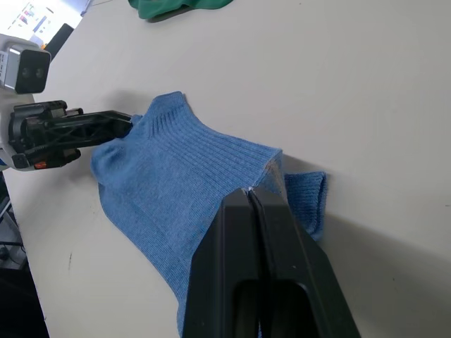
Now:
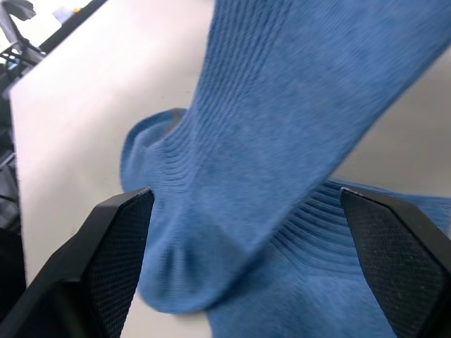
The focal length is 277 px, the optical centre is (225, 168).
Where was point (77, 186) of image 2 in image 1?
[68, 214]
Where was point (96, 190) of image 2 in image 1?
[83, 214]
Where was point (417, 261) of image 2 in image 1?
on the gripper
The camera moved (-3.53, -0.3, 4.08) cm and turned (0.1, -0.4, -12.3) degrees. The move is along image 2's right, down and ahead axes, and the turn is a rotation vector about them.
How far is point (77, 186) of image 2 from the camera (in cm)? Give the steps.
Same point in image 1: (68, 214)
Lens distortion: small
Without the rotation = (68, 214) rotated by (-0.1, 0.4, 12.3) degrees = (64, 180)
Disparity in x = 64 - 77 = -13 px
Pixels from centre = 64 - 225 = -161 px
Depth = (focal length × move right - pixels from centre × move ahead) / disparity = (277 × (-3.53) - (-161) × 4.08) / (-13) = (-977.81 - (-656.88)) / (-13) = -320.93 / (-13) = 24.7 cm
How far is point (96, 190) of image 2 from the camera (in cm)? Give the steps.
Same point in image 1: (83, 214)
Lens distortion: small
Without the rotation = (83, 214) rotated by (-0.1, 0.4, 12.3) degrees = (79, 183)
Disparity in x = 79 - 96 = -17 px
Pixels from centre = 79 - 225 = -146 px
Depth = (focal length × move right - pixels from centre × move ahead) / disparity = (277 × (-3.53) - (-146) × 4.08) / (-17) = (-977.81 - (-595.68)) / (-17) = -382.13 / (-17) = 22.5 cm
